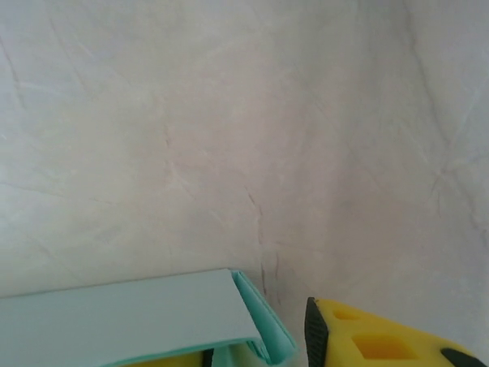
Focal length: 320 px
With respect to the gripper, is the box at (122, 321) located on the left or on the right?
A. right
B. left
B
